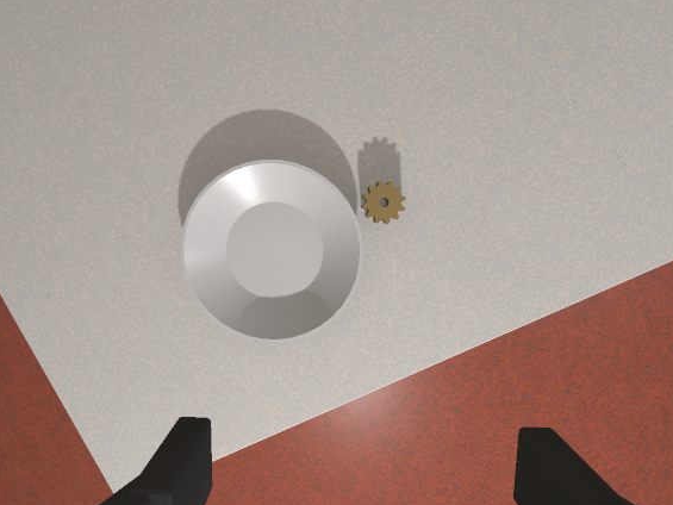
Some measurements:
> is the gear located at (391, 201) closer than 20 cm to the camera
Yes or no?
No
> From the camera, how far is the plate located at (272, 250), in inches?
The range from the camera to the plate located at (272, 250) is 13.9 in.
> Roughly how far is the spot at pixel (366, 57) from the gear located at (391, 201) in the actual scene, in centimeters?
The distance from the spot at pixel (366, 57) to the gear located at (391, 201) is 12.1 cm.
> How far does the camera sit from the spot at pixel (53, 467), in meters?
The spot at pixel (53, 467) lies at roughly 1.336 m from the camera.
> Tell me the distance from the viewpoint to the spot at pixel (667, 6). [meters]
From where the picture was taken, the spot at pixel (667, 6) is about 0.337 m away.
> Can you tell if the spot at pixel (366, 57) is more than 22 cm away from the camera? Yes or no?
Yes
